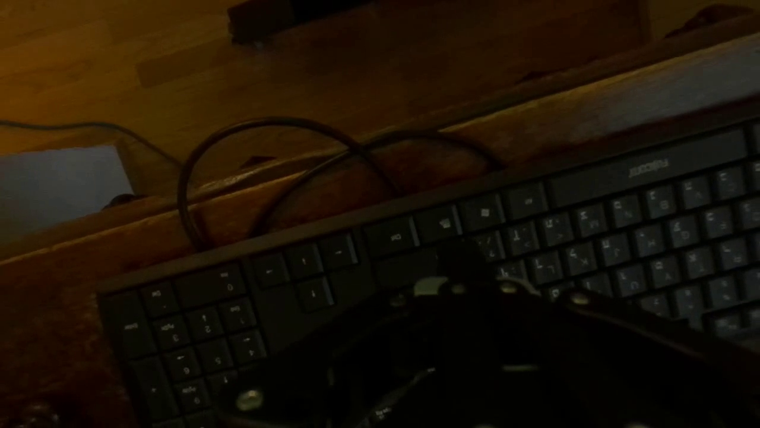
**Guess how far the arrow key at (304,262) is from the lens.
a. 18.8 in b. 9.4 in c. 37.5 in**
b

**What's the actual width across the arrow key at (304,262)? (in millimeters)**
17 mm

